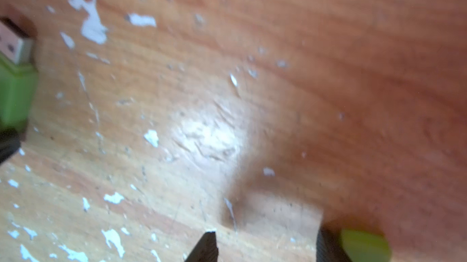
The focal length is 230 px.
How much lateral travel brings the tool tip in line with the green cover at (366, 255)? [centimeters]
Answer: 3.7 cm to the right.
